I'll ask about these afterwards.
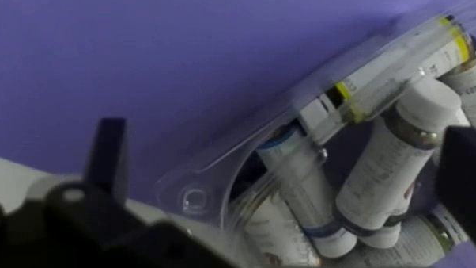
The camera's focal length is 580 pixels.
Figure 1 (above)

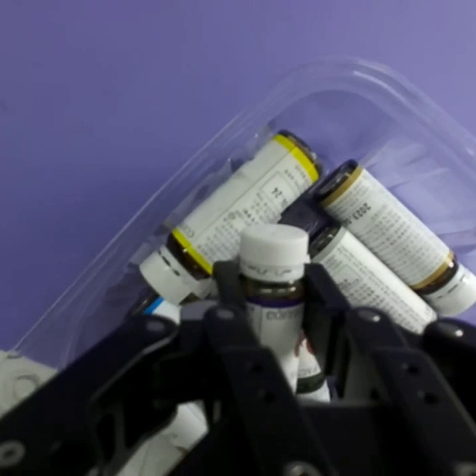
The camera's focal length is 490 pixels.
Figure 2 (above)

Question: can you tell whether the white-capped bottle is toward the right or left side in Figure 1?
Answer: right

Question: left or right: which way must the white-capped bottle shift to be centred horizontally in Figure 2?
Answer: left

